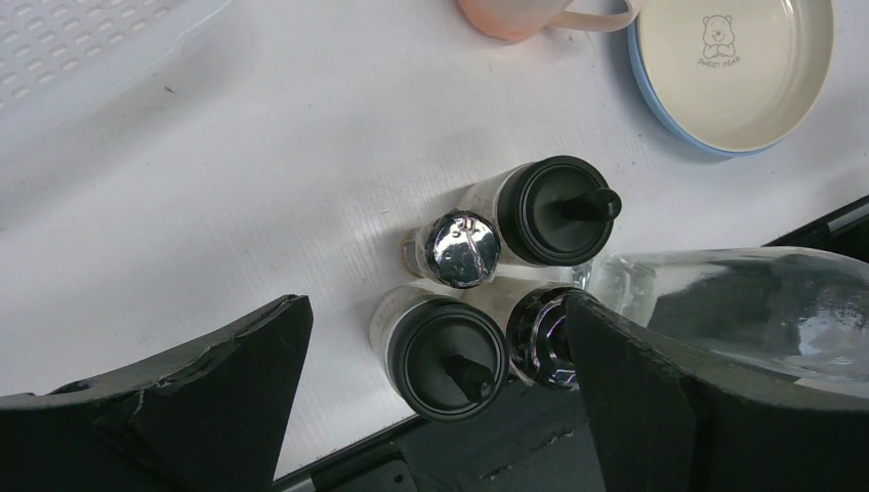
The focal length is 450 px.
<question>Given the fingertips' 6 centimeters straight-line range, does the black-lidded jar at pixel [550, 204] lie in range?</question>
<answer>no</answer>
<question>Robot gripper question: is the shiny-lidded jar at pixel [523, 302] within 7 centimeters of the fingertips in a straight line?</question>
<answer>no</answer>
